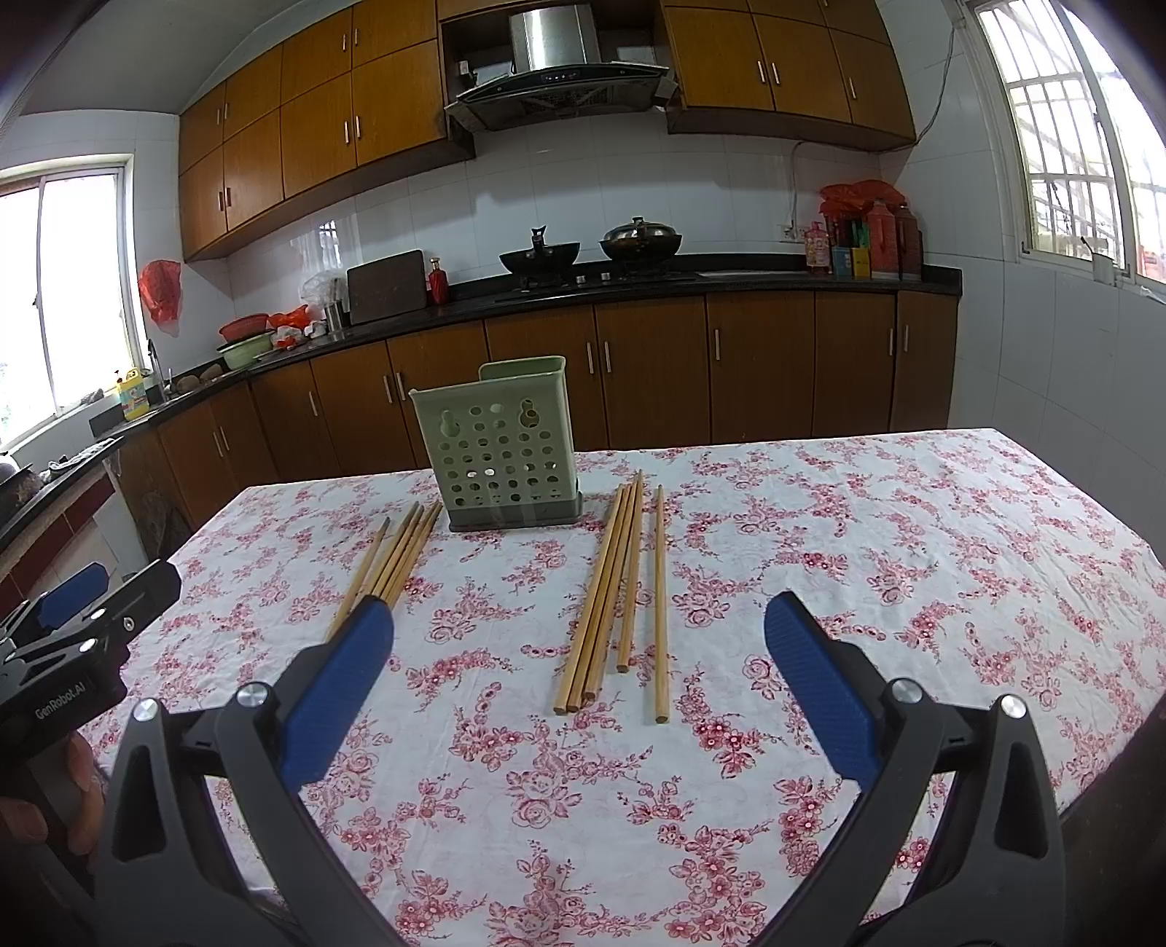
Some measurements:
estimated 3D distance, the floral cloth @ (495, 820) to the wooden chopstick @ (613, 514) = 28.4cm
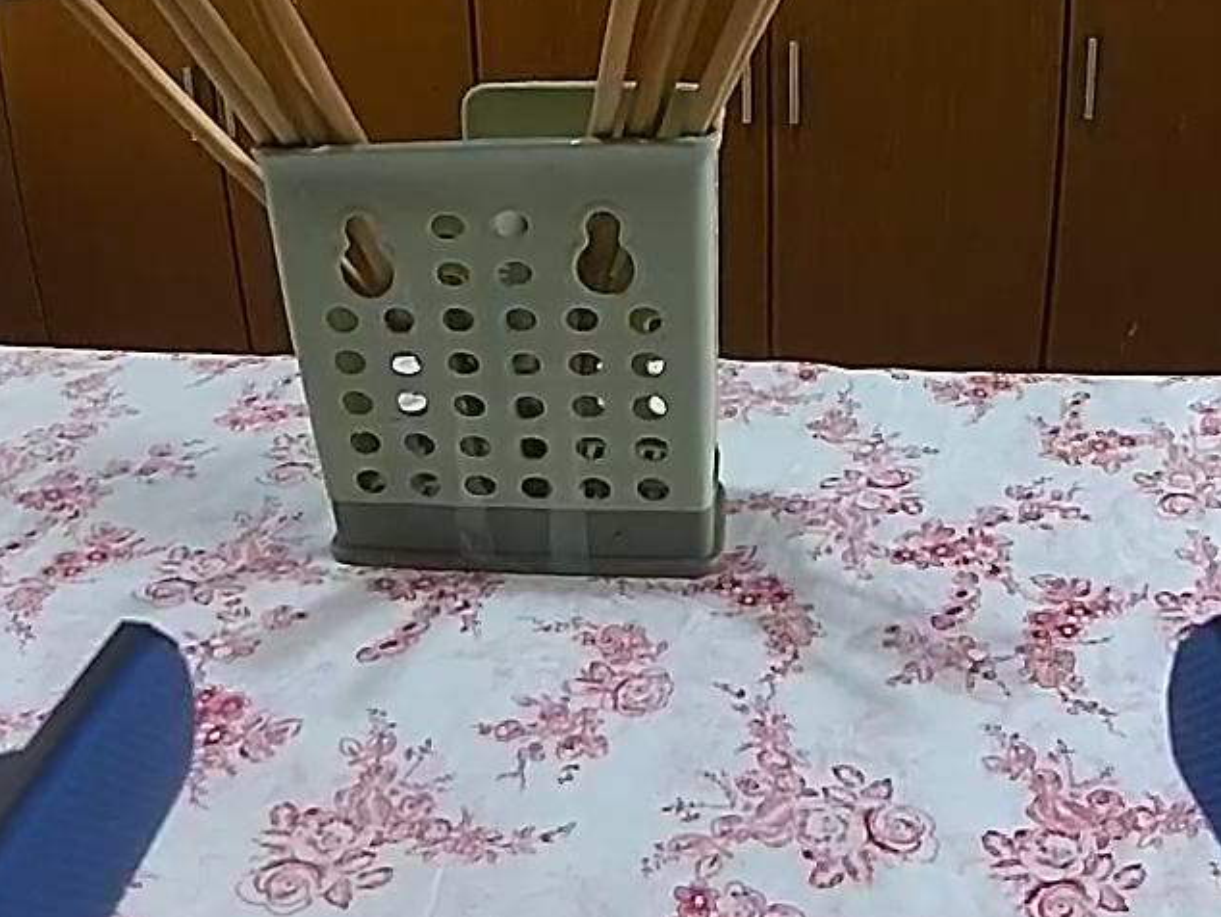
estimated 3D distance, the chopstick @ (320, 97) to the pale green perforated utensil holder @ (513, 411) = 11.0cm
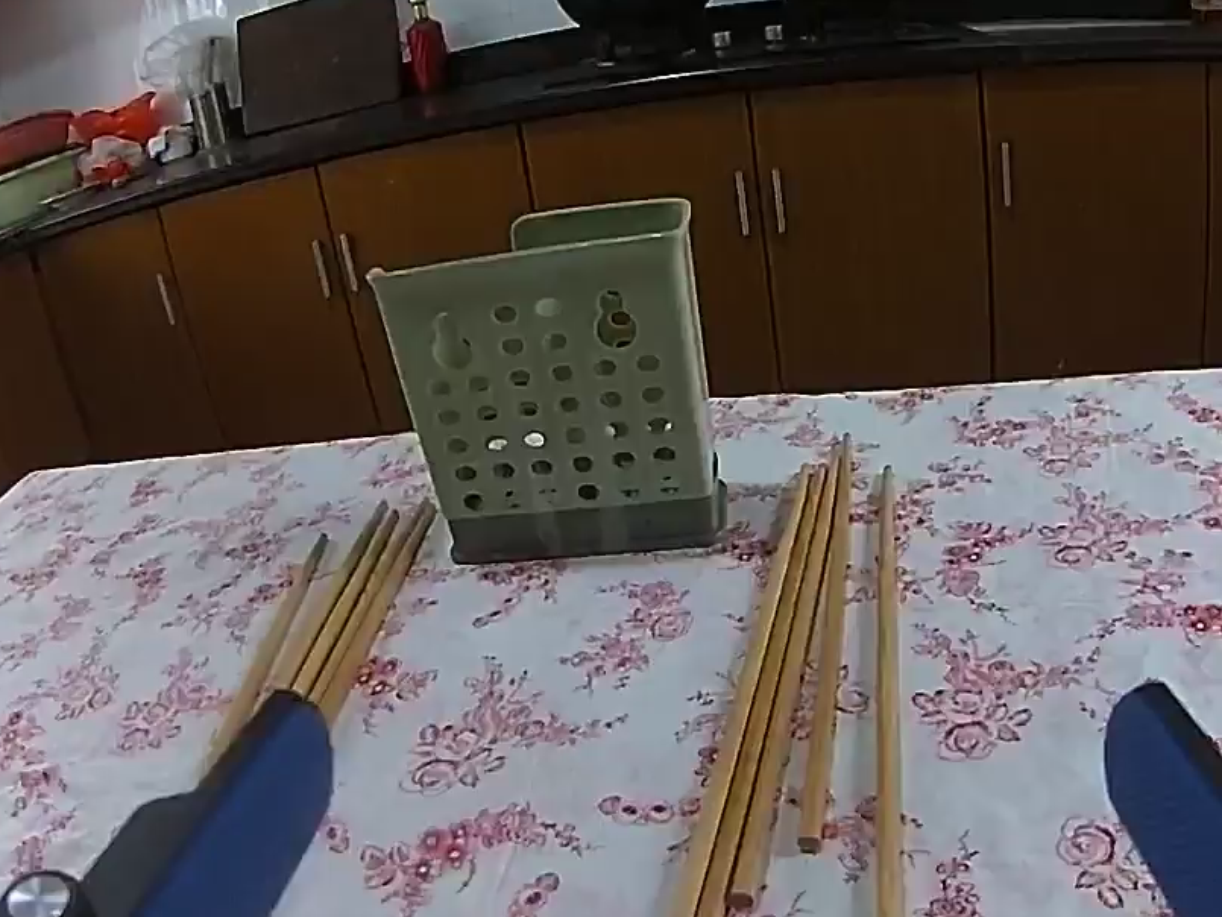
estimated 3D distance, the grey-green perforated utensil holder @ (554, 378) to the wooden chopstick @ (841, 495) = 14.6cm
